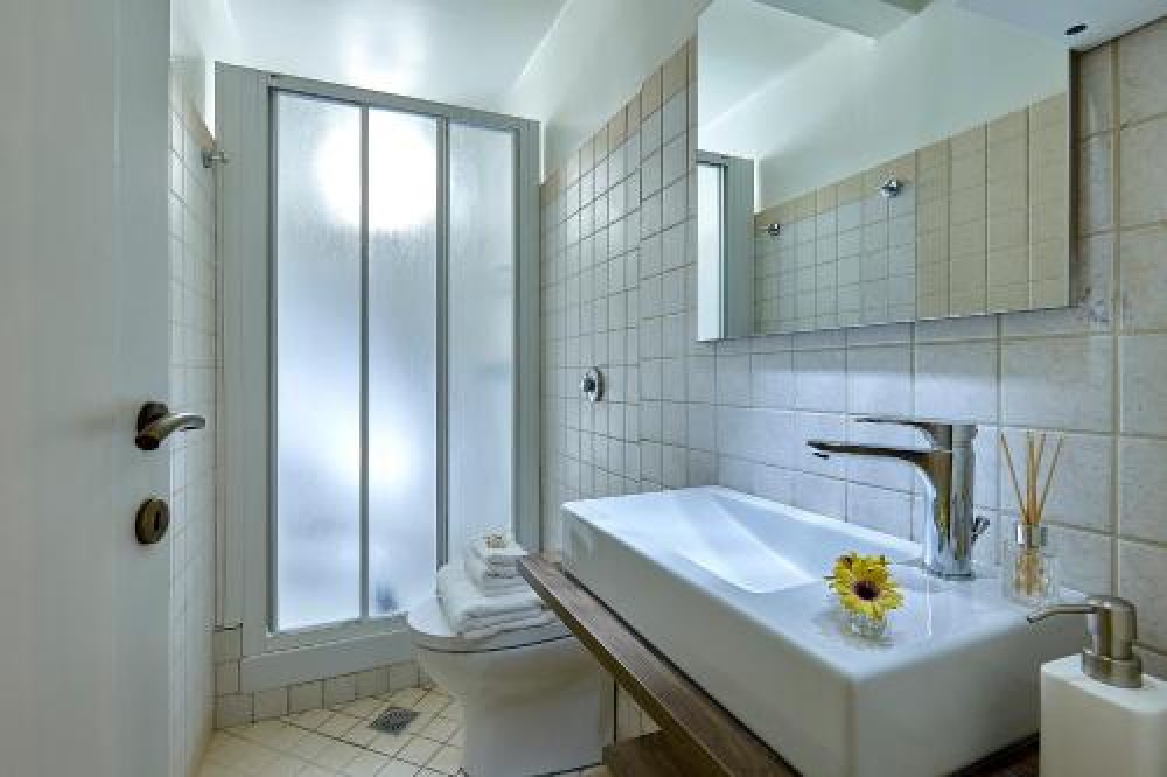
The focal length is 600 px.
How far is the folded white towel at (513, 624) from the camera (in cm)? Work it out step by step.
Endpoints: (460, 636), (554, 614)
Physical size ~ 26.4 cm
Apparent size = sqrt((554 - 460)**2 + (636 - 614)**2) = 97 px
Depth = focal length * physical size / apparent size = 600 * 26.4 / 97 = 163.3 cm
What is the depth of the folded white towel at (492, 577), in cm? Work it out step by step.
Endpoints: (465, 570), (529, 587)
Physical size ~ 19.0 cm
Apparent size = sqrt((529 - 465)**2 + (587 - 570)**2) = 66 px
Depth = focal length * physical size / apparent size = 600 * 19.0 / 66 = 172.7 cm
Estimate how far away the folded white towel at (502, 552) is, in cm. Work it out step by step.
Endpoints: (471, 553), (527, 553)
Physical size ~ 16.4 cm
Apparent size = 527 - 471 = 56 px
Depth = focal length * physical size / apparent size = 600 * 16.4 / 56 = 175.7 cm
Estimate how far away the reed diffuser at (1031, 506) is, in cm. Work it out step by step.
Endpoints: (1031, 430), (1031, 602)
Physical size ~ 19.5 cm
Apparent size = 602 - 430 = 172 px
Depth = focal length * physical size / apparent size = 600 * 19.5 / 172 = 68.0 cm
